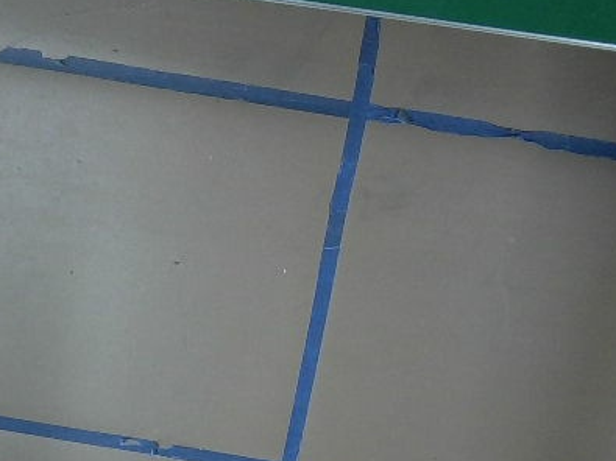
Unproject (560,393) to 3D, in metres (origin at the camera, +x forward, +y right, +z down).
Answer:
(0.476, 0.160, 0.104)

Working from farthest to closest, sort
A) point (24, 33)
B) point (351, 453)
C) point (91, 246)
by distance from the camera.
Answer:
point (351, 453) > point (91, 246) > point (24, 33)

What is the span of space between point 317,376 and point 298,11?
22.4 cm

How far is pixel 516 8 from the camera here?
1.162 ft

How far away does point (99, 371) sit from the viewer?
460 millimetres

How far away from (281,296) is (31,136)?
0.18m

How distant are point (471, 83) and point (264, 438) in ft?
0.84

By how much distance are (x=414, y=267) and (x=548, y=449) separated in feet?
0.50

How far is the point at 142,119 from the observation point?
42.8cm

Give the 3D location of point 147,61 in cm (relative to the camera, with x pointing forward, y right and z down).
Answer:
(42.2, -9.4, -9.9)

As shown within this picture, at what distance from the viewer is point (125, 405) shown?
46.5 cm

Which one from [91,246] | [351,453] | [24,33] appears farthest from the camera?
[351,453]

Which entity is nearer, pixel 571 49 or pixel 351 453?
pixel 571 49

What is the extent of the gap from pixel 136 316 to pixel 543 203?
10.20 inches

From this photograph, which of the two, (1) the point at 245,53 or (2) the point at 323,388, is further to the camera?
(2) the point at 323,388

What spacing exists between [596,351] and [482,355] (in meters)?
0.07

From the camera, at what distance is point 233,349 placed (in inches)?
18.14

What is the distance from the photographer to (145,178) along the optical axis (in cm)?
43.6

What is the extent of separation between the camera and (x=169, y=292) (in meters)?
0.45

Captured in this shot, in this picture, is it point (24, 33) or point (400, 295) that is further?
point (400, 295)

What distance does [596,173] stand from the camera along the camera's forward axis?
1.468ft

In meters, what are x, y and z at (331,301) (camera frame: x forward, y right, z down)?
(0.457, 0.014, 0.045)

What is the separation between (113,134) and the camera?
1.409 feet
